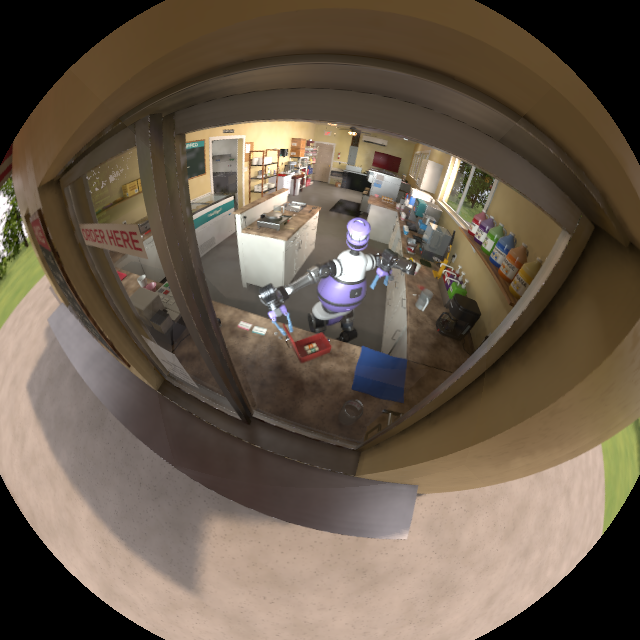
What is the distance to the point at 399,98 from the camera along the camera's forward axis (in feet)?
0.349

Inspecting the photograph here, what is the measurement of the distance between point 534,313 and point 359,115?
0.314m

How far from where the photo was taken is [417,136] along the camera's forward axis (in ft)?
0.401

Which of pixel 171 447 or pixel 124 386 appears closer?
pixel 171 447

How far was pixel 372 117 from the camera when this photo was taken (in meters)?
0.121

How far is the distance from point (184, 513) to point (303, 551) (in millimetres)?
1043

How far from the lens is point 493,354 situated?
25.7 centimetres

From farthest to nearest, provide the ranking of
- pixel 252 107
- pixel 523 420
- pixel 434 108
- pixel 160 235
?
1. pixel 160 235
2. pixel 523 420
3. pixel 252 107
4. pixel 434 108

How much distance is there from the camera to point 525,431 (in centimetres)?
18.2

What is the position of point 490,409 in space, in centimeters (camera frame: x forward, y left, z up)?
(24.1, -26.9, -14.1)

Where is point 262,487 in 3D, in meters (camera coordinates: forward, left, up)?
(0.714, 0.252, -0.734)

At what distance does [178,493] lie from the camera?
112.9 centimetres

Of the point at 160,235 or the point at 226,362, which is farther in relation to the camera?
the point at 226,362

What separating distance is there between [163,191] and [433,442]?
25.46 inches

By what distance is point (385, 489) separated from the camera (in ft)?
2.466

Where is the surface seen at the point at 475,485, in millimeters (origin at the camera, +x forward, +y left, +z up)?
(715, -875, -931)

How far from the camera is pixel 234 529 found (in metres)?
1.039

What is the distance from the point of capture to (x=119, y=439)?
125.0cm

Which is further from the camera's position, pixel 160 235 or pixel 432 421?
pixel 432 421

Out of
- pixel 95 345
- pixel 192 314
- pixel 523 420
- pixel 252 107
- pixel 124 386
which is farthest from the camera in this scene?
pixel 95 345

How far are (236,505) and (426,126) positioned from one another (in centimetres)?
216.1

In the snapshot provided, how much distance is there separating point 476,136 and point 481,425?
0.382 metres

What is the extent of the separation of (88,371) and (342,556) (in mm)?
2402
